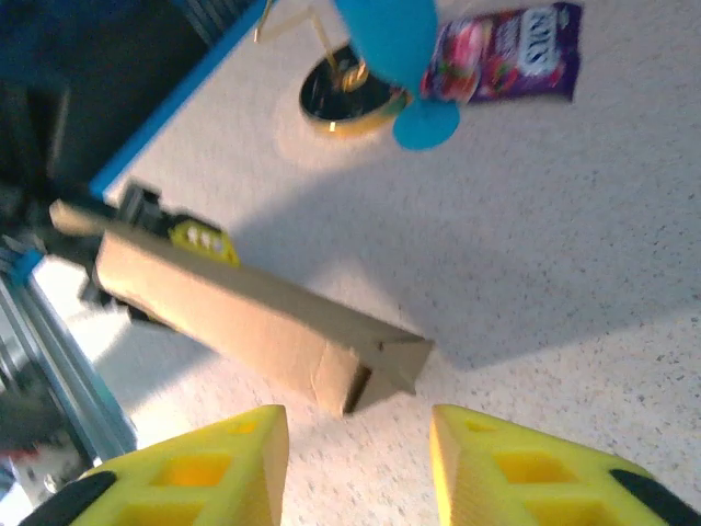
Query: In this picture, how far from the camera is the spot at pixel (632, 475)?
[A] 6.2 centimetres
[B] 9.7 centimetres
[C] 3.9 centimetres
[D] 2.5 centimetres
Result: A
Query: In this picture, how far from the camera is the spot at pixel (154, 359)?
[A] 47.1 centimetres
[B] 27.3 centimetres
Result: A
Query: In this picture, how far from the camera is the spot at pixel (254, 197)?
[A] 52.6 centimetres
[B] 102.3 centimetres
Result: A
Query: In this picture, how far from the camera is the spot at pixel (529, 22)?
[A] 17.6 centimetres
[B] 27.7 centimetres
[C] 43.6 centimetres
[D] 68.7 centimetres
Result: C
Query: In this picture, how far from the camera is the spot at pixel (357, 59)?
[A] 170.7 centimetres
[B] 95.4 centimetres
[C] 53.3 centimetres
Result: C
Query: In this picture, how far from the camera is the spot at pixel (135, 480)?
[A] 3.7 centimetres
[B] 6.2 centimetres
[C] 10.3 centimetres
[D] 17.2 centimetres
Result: B
